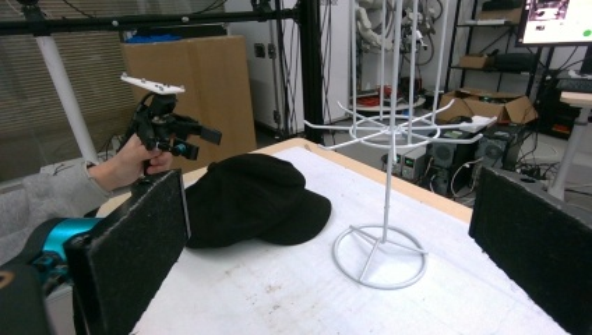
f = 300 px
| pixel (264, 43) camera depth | 2.49 m |
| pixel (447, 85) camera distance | 3.62 m |
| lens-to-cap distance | 0.47 m |
